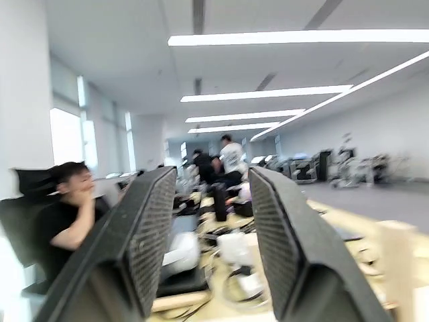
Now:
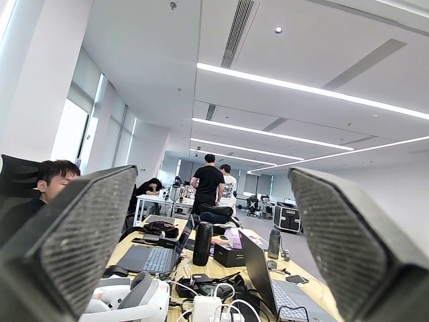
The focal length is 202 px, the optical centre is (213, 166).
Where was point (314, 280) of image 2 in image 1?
[331, 210]
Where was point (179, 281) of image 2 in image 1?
[205, 234]
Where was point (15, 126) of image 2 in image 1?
[16, 141]
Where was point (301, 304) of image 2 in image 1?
hidden
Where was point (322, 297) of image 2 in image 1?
[339, 221]
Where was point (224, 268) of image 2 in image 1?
[245, 218]
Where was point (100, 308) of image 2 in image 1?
hidden
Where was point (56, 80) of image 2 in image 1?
[39, 89]
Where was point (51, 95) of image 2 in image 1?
[39, 104]
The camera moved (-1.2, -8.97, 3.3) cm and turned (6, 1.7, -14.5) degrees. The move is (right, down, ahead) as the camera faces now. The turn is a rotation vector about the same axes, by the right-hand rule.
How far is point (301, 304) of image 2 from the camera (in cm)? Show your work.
In image 1: hidden, so can't triangulate
Depth by eye ≈ 82.3 cm
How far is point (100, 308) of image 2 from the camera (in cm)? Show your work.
In image 1: hidden, so can't triangulate
Depth by eye ≈ 50.0 cm
